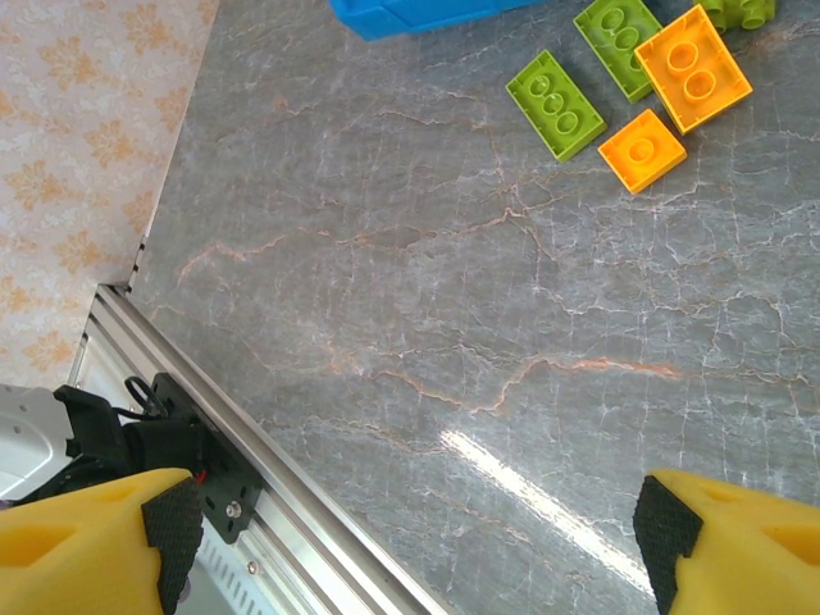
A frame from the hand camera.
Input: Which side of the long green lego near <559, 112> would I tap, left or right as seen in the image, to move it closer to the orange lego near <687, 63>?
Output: Left.
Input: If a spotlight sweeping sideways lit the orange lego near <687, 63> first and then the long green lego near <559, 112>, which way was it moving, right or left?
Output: Left.
